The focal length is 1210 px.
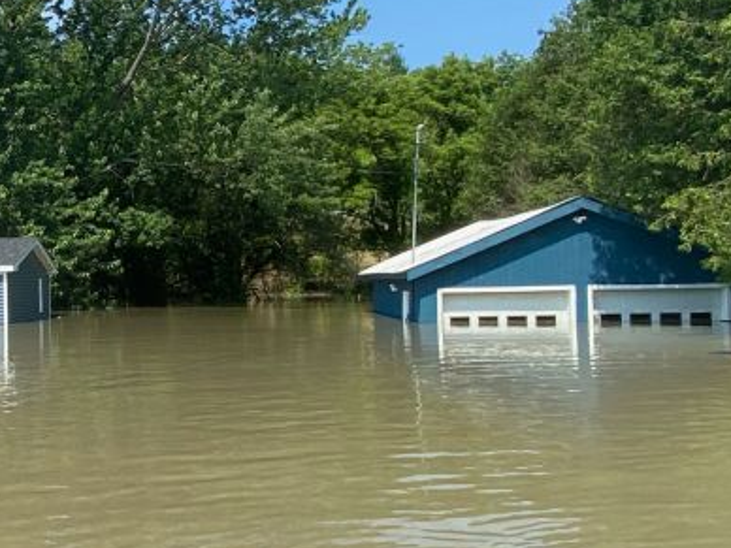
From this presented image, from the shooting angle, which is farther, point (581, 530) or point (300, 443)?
point (300, 443)

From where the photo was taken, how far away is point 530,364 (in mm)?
19963

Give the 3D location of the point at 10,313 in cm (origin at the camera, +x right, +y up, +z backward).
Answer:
(-954, -108, -3150)

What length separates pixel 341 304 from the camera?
1862 inches

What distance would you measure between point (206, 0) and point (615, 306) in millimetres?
19296

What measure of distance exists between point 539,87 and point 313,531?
4228 centimetres

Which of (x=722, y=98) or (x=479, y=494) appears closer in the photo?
(x=479, y=494)

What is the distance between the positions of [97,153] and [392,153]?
24.0 metres

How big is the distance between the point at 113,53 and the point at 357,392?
28591 millimetres

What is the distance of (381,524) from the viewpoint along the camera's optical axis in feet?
25.8

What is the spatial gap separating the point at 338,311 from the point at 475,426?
28.9 metres

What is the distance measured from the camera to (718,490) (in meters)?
9.26

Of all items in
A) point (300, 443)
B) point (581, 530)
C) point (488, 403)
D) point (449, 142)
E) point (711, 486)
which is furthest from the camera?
point (449, 142)

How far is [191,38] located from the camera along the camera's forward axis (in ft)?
139

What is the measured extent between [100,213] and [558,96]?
626 inches

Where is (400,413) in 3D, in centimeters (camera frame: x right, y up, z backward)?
(30, -150, -1354)

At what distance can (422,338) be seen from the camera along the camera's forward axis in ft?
84.7

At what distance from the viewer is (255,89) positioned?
4343cm

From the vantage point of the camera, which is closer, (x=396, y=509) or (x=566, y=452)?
(x=396, y=509)

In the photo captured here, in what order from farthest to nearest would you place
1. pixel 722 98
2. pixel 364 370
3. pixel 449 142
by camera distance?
1. pixel 449 142
2. pixel 722 98
3. pixel 364 370

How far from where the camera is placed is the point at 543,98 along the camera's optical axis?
152ft

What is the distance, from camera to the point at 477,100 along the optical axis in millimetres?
65905

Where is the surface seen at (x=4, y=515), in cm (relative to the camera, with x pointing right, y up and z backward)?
(-237, -160, -771)
